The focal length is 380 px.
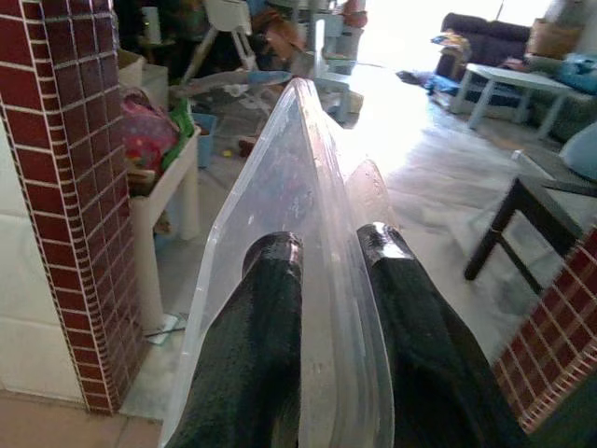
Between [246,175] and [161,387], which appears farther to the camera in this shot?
[161,387]

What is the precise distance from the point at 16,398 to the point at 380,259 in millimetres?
973

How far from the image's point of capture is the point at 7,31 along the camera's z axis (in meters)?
0.38

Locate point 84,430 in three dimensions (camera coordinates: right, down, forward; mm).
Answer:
(-420, 418, 733)

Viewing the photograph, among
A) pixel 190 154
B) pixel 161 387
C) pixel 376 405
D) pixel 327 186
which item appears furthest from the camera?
pixel 190 154

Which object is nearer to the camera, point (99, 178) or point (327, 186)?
point (327, 186)

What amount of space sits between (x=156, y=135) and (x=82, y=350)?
1.536ft

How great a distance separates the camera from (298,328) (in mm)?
64

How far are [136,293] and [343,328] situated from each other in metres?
0.79

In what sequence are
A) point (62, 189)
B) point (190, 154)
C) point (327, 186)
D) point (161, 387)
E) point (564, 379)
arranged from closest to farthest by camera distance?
point (327, 186) → point (62, 189) → point (564, 379) → point (161, 387) → point (190, 154)

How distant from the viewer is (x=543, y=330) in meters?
0.69

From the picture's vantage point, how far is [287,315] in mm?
64

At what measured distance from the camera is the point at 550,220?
907 mm

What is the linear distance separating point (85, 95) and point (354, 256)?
19.82 inches

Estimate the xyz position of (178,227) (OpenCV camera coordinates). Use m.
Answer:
(-0.372, 0.026, 1.169)

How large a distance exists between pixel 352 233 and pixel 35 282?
0.66 meters

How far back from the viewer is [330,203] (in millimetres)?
101

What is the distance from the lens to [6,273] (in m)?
0.58

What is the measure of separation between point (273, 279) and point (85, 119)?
50.9 cm

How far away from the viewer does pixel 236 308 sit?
0.07m

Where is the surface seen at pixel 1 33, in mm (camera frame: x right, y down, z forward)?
(-297, -186, 376)

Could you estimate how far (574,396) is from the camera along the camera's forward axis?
63.0cm

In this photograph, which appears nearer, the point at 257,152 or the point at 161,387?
the point at 257,152
